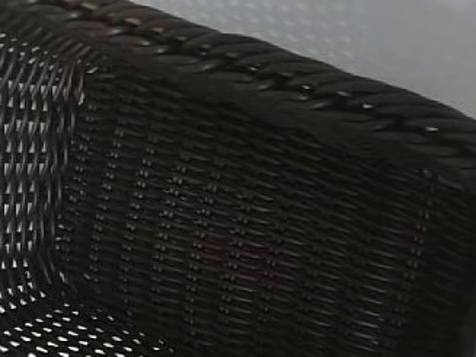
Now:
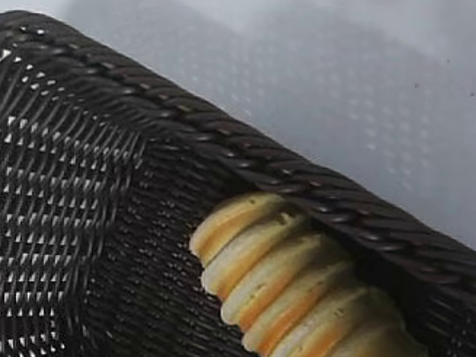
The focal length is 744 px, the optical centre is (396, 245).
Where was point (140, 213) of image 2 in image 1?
[92, 149]
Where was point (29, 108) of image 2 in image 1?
out of view
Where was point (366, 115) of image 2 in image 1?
[297, 3]
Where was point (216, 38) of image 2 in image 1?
out of view
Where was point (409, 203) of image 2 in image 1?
hidden
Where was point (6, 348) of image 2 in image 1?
out of view
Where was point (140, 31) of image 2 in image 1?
out of view
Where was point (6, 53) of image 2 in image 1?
out of view
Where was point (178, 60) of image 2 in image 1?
out of view
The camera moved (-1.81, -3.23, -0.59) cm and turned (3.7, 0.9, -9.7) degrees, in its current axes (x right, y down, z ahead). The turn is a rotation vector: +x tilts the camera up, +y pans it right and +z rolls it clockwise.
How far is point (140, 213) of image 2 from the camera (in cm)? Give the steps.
Match in image 1: (92, 149)
Lens distortion: small
Corrected for the turn = (92, 149) rotated by (-3.7, -0.9, 9.7) degrees = (97, 146)
Shift in y = 146 - 213 = -67 px
Pixels from centre = 146 - 245 = -99 px
Depth = (focal length * move down - pixels from centre * move ahead) / shift = (744 * (-3.23) - (-99) * (-0.59)) / (-67) = (-2403.12 - 58.41) / (-67) = -2461.53 / (-67) = 36.7 cm
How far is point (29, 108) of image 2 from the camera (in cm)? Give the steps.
Match in image 1: out of view, so can't triangulate
Depth: about 32.3 cm
